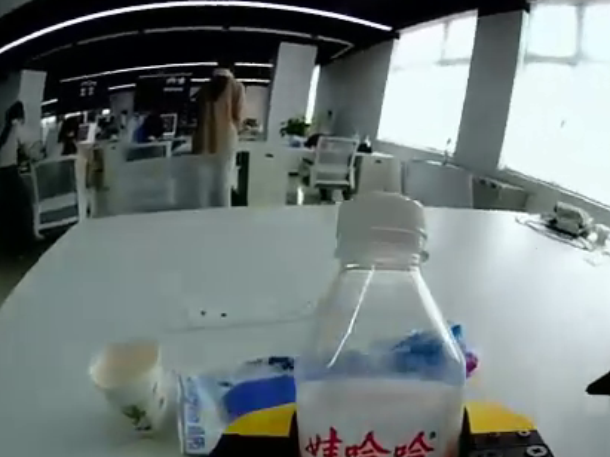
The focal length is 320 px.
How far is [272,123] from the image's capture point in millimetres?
5667

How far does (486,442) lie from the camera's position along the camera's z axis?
0.186 feet

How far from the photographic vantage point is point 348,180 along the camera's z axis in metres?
3.390

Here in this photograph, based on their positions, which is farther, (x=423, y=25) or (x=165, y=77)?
(x=423, y=25)

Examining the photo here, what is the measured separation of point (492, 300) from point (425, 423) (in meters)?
0.553

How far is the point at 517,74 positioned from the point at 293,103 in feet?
13.874

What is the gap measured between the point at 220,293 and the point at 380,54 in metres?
5.008

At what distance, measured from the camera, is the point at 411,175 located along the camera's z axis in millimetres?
1397

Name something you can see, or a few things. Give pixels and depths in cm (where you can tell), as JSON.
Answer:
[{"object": "water bottle", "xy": [377, 419]}, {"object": "paper cup", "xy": [134, 383], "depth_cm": 21.0}, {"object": "tabletop", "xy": [76, 288]}]

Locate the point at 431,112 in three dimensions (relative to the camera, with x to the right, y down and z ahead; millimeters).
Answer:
(1413, -1430, 3333)

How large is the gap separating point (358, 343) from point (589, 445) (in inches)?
14.66

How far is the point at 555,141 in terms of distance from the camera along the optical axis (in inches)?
71.17

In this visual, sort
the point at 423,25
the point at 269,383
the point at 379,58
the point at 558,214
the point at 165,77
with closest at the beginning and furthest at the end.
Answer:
the point at 269,383
the point at 558,214
the point at 165,77
the point at 423,25
the point at 379,58

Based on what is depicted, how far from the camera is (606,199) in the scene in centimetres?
140.0

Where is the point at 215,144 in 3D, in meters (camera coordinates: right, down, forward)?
(-0.785, -0.718, 2.560)

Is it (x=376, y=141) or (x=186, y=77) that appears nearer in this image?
(x=186, y=77)

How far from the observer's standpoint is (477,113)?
2.604 m

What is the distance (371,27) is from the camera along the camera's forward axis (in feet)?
13.055
